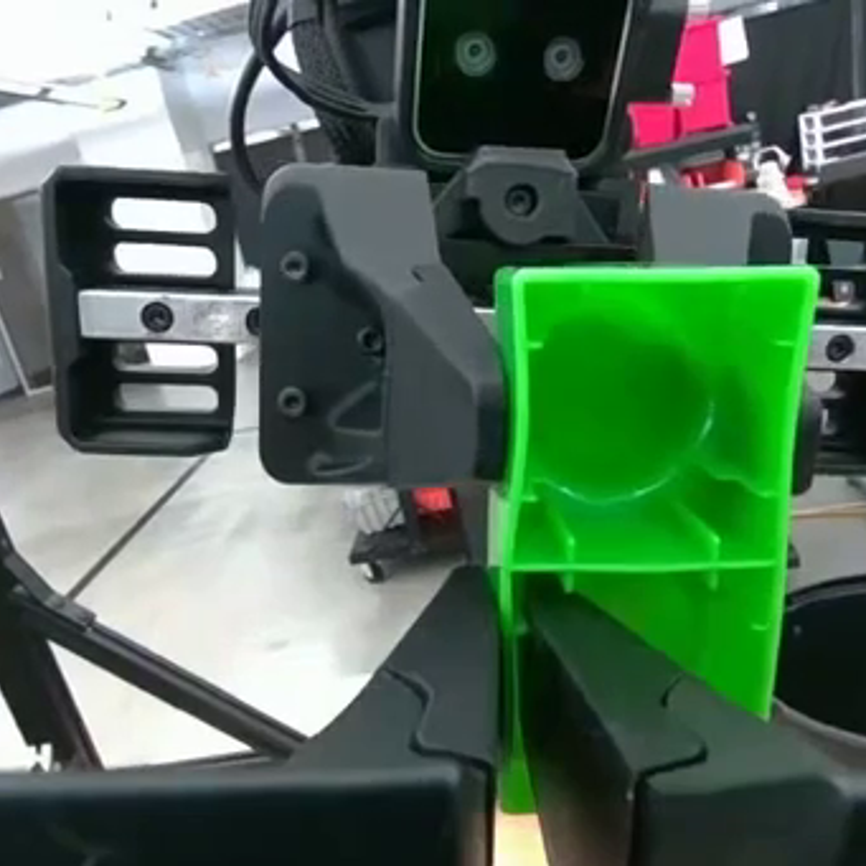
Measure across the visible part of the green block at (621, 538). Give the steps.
Real size ≈ 3.2 cm
Opposite edges: (493, 537), (785, 541)
Size in pixels = √((785 − 493)² + (541 − 537)²) = 292 px
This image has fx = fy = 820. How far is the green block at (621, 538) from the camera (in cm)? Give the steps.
Depth = focal length × real size ÷ size in pixels = 820 × 3.2 ÷ 292 = 9.0 cm
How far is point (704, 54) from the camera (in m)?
1.906
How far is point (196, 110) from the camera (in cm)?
503.6
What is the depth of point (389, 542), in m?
2.790
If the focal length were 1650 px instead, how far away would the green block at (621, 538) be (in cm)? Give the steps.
Depth = focal length × real size ÷ size in pixels = 1650 × 3.2 ÷ 292 = 18.1 cm
